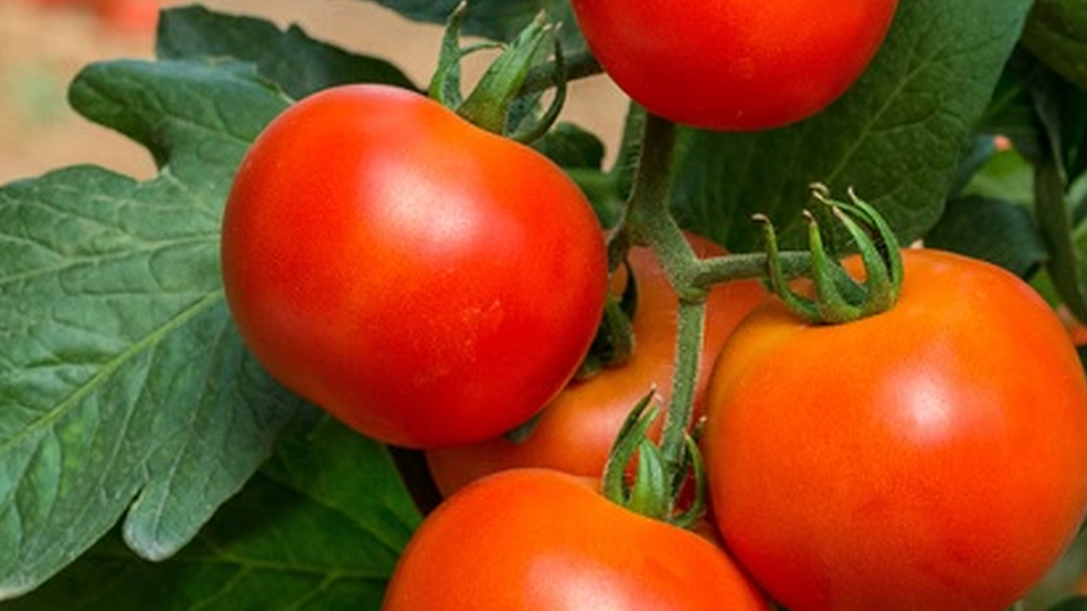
Prompt: distance from camera to the red tomato at pixel 905,456, in mm?
Response: 627

Prompt: Tell me the distance from the camera to the tomato cluster at pixel 556,464. Give it in mm.
Response: 665

